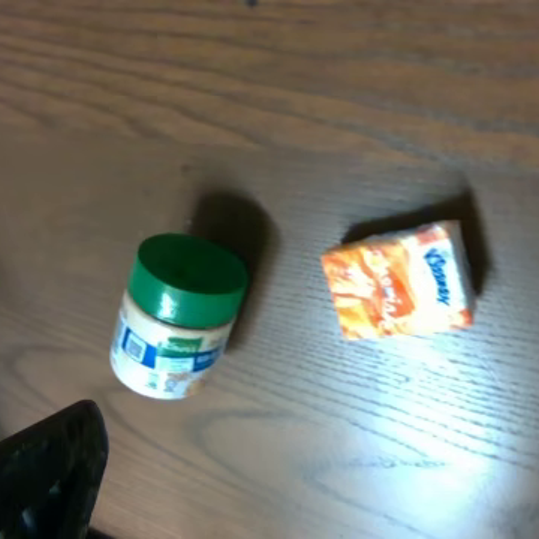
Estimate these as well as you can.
With the gripper fingers opening to 1 inch, is the green-lidded jar too wide to fit between them?
Options: Yes | No
Yes
Measured against the orange packet, does the green-lidded jar sit left or right in the frame?
Options: right | left
left
